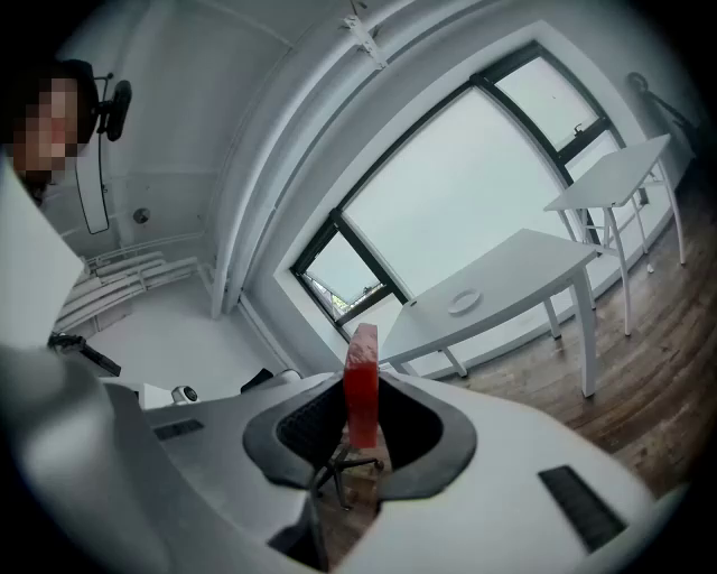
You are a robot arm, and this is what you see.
> How far is the spot at <329, 355> beyond the spot at <267, 231> as seen from the camera?
0.38 m.
> How far would I have to move to get from the spot at <258, 194> to the spot at <329, 355> in a straight line?
approx 1.67 m
> Depth to the spot at <340, 307>, please.
The depth is 2.10 m.
> i need the depth for the spot at <355, 301>
Roughly 2.02 m.
> Checking: how far is the spot at <258, 194> from my camera right now?
1.00 m from the camera.
